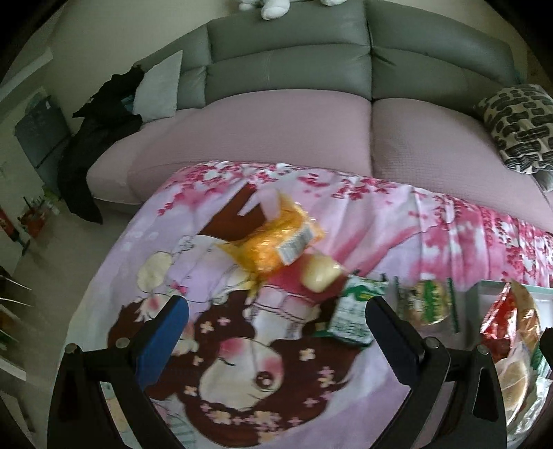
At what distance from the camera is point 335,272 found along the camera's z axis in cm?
19.9

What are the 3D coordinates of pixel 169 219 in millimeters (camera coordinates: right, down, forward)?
(-172, -29, 313)

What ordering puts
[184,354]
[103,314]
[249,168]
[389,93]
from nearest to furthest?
[184,354], [103,314], [249,168], [389,93]

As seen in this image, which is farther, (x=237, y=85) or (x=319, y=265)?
(x=237, y=85)

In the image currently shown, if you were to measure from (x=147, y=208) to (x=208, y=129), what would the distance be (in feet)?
1.133

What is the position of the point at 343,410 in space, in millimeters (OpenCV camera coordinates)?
(61, 155, 137)

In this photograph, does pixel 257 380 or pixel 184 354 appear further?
pixel 184 354

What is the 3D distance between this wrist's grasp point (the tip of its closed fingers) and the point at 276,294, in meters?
0.093

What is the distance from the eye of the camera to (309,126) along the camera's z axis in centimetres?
45.6

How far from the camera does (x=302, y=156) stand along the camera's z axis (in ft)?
1.271

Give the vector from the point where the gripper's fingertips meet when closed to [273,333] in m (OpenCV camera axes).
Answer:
(-0.002, 0.060, 0.065)

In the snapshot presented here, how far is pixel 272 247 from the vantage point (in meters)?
0.201

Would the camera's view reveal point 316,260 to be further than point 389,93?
No

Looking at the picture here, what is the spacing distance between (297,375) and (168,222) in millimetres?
283

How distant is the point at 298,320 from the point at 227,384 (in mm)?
99

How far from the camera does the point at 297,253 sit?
214 mm

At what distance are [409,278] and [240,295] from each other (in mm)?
188

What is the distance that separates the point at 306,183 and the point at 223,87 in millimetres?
842

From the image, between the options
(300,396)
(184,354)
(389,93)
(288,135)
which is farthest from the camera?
(389,93)

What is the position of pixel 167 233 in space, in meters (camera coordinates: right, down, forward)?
(-0.165, -0.007, 0.294)

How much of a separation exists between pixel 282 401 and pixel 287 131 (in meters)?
0.501

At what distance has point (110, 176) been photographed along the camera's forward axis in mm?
684

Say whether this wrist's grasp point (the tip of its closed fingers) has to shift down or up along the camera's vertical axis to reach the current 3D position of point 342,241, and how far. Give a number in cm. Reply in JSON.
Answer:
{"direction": "up", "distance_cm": 3.0}

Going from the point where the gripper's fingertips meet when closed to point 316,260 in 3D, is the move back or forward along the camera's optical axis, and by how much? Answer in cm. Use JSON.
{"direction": "forward", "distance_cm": 7.4}

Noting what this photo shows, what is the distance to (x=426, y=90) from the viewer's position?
48.5 cm

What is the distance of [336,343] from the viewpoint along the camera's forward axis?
177mm

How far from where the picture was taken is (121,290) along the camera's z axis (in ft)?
0.806
